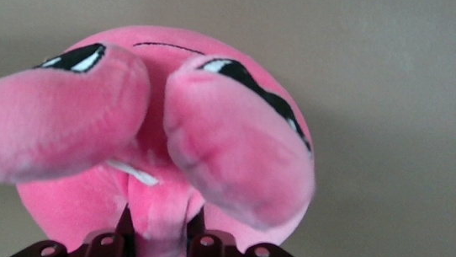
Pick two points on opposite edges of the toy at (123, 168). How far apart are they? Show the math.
Actual size ≈ 19.3 cm
Edge pixels: (30, 213), (285, 91)
Apparent size = sqrt((285 - 30)^2 + (213 - 91)^2) = 283 px
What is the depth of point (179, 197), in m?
0.140
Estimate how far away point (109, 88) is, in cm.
12.8
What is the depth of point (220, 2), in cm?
24.5
